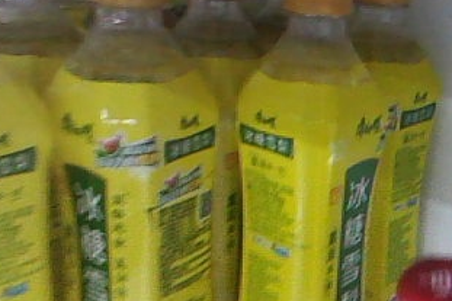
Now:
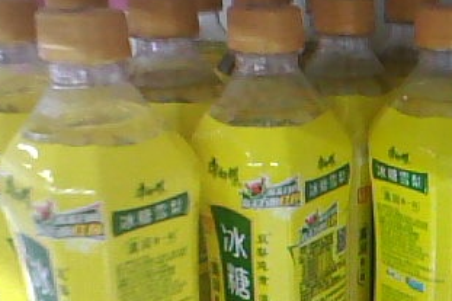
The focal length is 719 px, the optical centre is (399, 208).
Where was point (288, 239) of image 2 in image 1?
[147, 200]
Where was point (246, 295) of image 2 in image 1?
[101, 259]
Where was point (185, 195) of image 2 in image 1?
[32, 150]
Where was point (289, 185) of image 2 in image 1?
[148, 144]
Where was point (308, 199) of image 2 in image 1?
[169, 160]
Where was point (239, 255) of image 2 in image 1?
[93, 217]
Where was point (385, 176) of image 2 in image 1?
[252, 141]
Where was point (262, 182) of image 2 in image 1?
[118, 140]
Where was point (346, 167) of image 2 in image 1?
[211, 130]
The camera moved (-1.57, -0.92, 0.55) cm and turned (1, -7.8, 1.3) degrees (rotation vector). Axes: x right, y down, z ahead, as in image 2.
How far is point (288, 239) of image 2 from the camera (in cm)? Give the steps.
In image 1: (147, 200)
Lens distortion: small
Without the rotation = (147, 200) rotated by (-1, 7.8, -1.3) degrees = (253, 217)
Parallax in x = 253 - 288 = -35 px
Pixels from centre = 253 - 399 = -146 px
Depth = (focal length * move right - pixels from centre * move ahead) / parallax = (719 * (-1.57) - (-146) * 0.55) / (-35) = (-1128.83 - (-80.3)) / (-35) = -1048.53 / (-35) = 30.0 cm
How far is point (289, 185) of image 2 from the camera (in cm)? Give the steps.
In image 1: (148, 144)
Lens distortion: small
Without the rotation = (148, 144) rotated by (-1, 7.8, -1.3) degrees = (253, 163)
Parallax in x = 253 - 289 = -36 px
Pixels from centre = 253 - 399 = -146 px
Depth = (focal length * move right - pixels from centre * move ahead) / parallax = (719 * (-1.57) - (-146) * 0.55) / (-36) = (-1128.83 - (-80.3)) / (-36) = -1048.53 / (-36) = 29.1 cm
